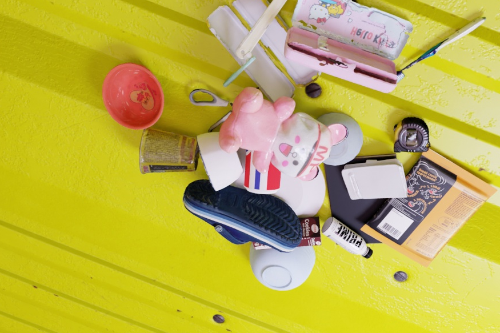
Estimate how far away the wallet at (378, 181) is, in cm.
101.5
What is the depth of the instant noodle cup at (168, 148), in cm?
105.5
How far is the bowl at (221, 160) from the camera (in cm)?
102.0
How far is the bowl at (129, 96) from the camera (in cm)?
102.1
